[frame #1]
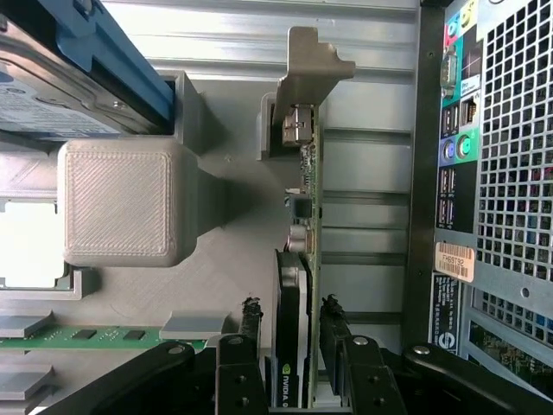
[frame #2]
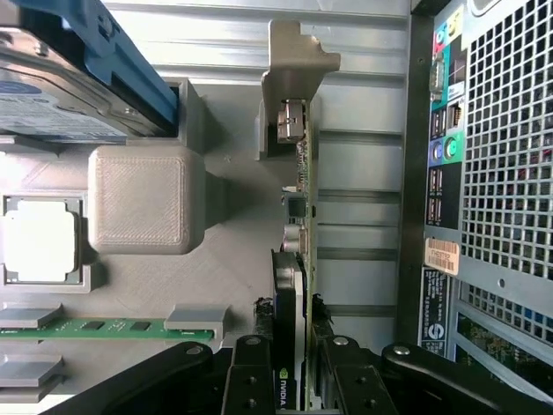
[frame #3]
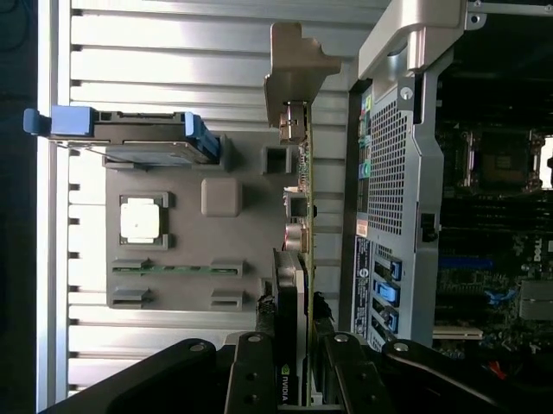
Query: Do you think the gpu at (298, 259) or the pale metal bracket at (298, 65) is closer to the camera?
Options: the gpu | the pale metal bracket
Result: the pale metal bracket
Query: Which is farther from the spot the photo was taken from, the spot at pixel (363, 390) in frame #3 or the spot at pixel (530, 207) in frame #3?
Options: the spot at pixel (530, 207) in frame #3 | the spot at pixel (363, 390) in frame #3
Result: the spot at pixel (530, 207) in frame #3
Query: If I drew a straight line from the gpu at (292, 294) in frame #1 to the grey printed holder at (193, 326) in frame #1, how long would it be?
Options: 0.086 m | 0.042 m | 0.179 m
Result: 0.086 m
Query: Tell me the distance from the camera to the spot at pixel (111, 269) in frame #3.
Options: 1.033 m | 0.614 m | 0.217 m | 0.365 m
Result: 0.365 m
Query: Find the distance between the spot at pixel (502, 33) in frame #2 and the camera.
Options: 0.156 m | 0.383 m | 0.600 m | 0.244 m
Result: 0.156 m
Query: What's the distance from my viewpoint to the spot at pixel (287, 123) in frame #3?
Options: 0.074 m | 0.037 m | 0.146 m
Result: 0.146 m
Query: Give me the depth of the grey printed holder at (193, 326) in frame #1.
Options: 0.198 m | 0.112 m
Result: 0.198 m
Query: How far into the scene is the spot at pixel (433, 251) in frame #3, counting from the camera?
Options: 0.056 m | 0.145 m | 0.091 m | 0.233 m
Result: 0.233 m
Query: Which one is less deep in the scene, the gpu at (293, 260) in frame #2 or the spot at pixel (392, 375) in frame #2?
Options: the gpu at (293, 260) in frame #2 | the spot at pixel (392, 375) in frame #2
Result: the spot at pixel (392, 375) in frame #2
